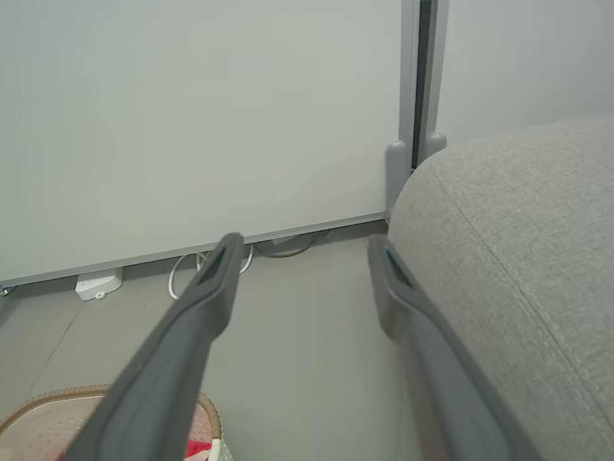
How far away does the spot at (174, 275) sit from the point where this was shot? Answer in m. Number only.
0.740

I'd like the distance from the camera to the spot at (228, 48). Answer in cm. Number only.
46.8

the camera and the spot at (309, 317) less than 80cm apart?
Yes.

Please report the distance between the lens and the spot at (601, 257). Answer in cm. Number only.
17.4

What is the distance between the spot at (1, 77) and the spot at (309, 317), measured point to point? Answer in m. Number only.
0.635

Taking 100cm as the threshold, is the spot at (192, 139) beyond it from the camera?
No.

